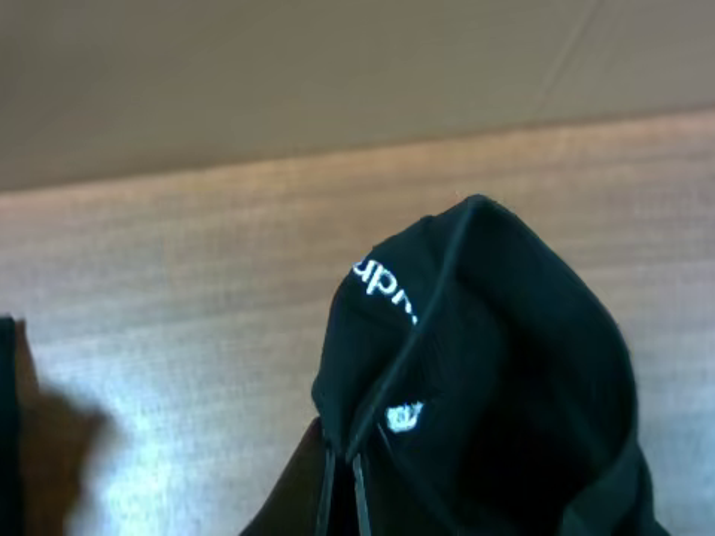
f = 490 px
Tell me the distance between the camera and pixel (75, 88).
approximately 22.5 cm
Estimate the real-world distance between pixel (531, 227) and pixel (671, 428).
approximately 12.5 cm
Report the depth value at pixel (531, 227).
approximately 28.3 cm
Estimate the distance from the camera to pixel (294, 429).
approximately 24.5 cm
